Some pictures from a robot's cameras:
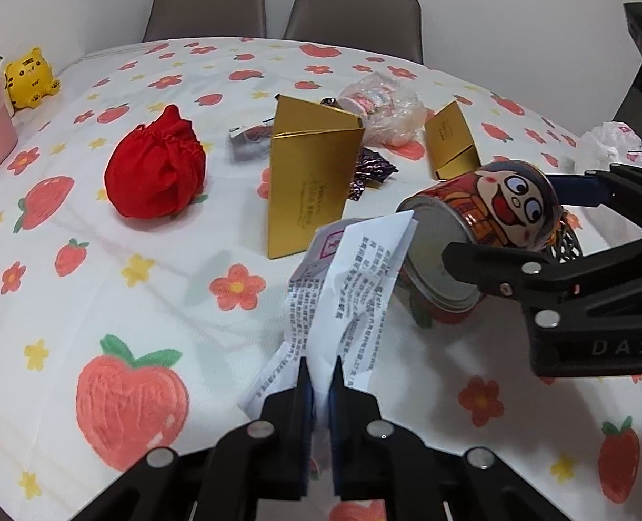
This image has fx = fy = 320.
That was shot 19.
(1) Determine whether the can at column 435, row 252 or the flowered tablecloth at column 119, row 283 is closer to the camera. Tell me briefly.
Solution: The can is nearer.
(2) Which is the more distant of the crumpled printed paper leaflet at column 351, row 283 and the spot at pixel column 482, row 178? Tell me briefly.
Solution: The spot at pixel column 482, row 178 lies farther out.
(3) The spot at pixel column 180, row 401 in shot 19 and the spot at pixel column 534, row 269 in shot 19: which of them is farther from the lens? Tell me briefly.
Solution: The more distant is the spot at pixel column 180, row 401 in shot 19.
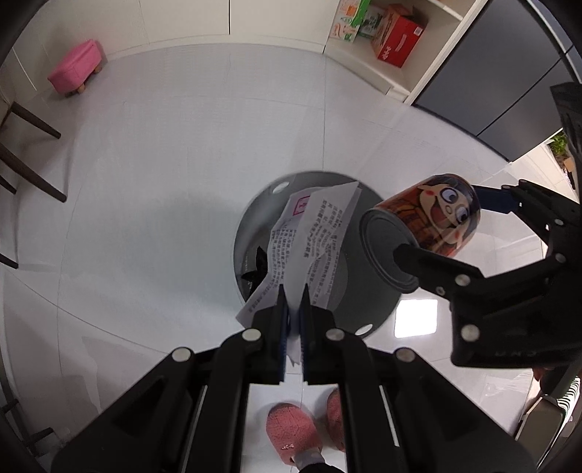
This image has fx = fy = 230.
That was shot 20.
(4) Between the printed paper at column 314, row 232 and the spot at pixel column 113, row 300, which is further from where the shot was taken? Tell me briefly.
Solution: The more distant is the spot at pixel column 113, row 300.
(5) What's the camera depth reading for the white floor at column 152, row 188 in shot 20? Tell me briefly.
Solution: Roughly 0.508 m.
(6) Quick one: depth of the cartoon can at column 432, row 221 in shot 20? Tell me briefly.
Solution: Close to 0.109 m.
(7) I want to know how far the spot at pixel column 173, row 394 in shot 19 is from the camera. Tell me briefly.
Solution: Estimated at 0.156 m.
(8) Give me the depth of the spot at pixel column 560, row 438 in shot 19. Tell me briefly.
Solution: Somewhere near 0.156 m.
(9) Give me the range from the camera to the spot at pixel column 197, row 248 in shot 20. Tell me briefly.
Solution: Close to 0.489 m.
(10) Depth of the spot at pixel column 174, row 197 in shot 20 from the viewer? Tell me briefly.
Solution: It's about 0.511 m away.
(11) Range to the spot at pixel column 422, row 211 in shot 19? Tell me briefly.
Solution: Somewhere near 0.143 m.
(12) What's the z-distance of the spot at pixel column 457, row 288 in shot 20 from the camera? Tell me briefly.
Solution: Depth: 0.070 m.
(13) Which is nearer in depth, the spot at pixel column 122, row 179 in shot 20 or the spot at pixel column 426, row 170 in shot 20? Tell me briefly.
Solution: The spot at pixel column 122, row 179 in shot 20 is closest.
